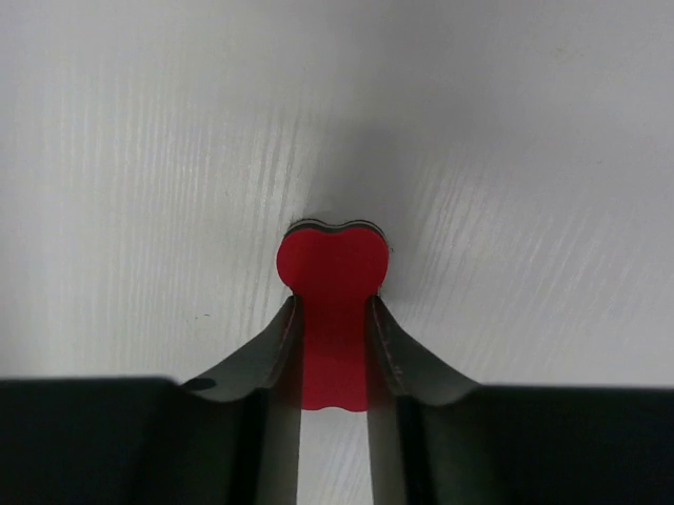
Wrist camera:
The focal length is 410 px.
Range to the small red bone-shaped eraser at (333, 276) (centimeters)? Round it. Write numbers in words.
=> Fourteen centimetres.
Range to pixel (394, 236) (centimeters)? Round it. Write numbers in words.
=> Sixteen centimetres.
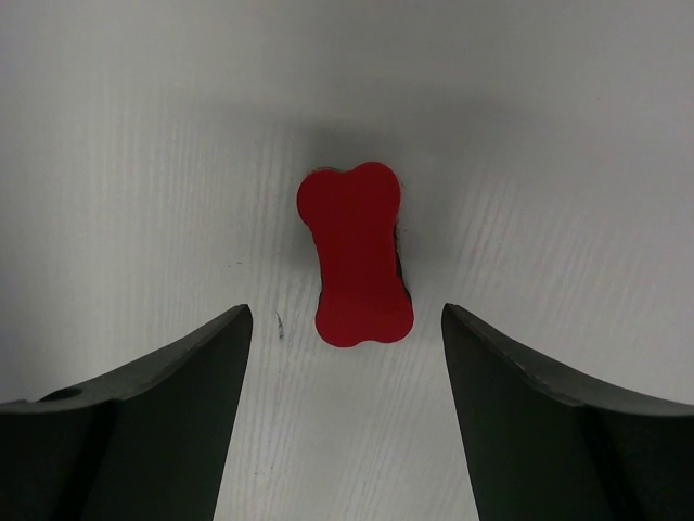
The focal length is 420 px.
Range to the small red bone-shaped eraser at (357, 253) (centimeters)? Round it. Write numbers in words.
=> Sixteen centimetres.
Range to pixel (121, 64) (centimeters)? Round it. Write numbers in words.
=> Seventeen centimetres.
